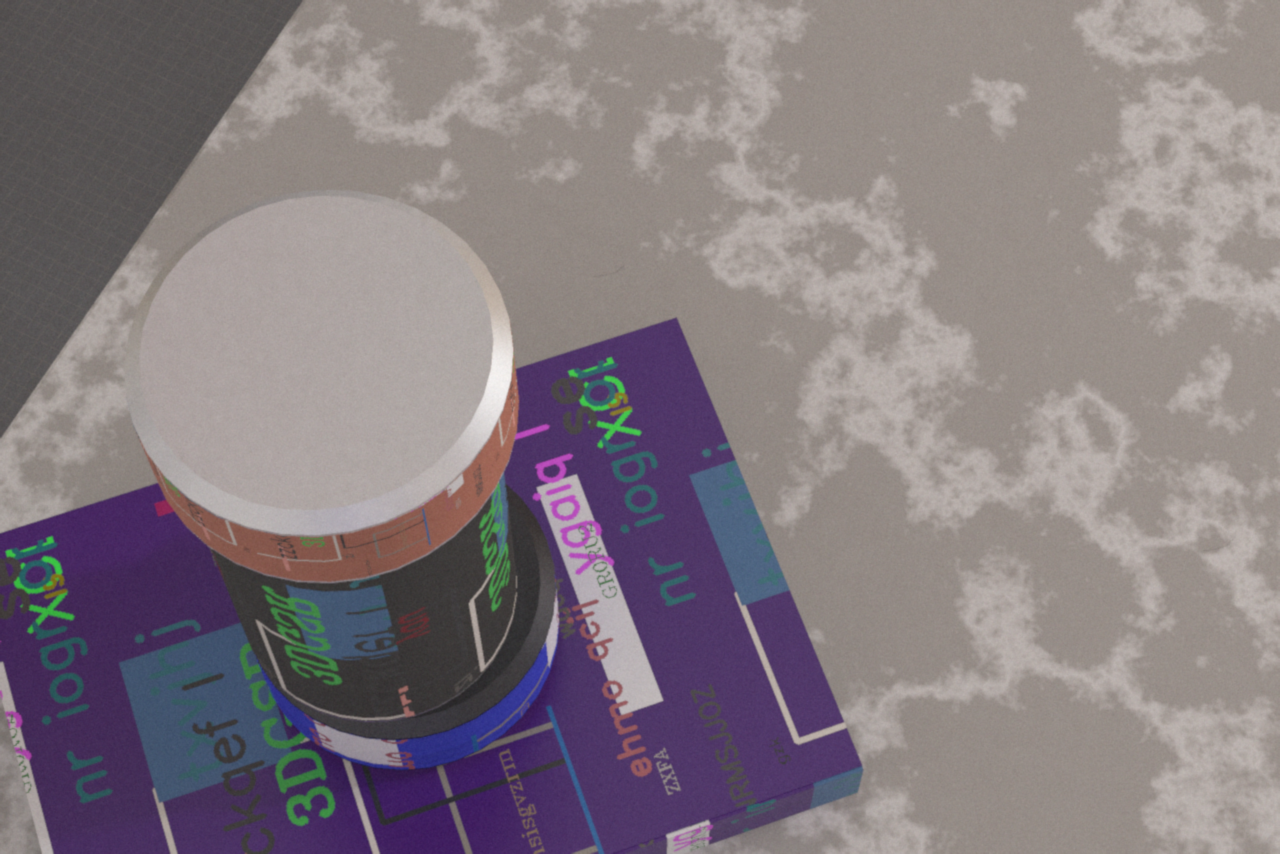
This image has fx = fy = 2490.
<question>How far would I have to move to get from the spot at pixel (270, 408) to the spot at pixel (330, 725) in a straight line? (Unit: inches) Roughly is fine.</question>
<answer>6</answer>
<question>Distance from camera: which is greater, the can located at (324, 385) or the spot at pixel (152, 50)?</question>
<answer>spot at pixel (152, 50)</answer>
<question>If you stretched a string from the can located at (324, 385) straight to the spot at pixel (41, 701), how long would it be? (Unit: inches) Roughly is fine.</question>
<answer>8</answer>
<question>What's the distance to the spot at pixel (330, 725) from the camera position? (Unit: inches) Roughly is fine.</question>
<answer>26</answer>
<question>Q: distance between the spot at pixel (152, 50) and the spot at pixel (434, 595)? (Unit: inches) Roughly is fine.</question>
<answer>42</answer>
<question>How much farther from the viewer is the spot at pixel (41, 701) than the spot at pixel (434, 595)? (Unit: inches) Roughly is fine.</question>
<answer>4</answer>
